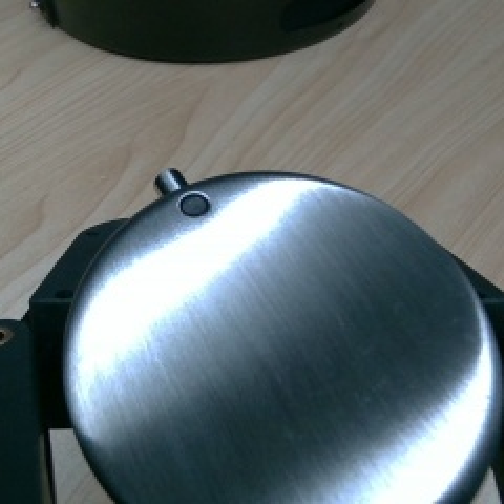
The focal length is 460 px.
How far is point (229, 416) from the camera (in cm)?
6.3
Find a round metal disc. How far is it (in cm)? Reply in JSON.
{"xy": [282, 368], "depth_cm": 6.6}
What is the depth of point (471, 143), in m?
0.221
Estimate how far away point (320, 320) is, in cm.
7.0
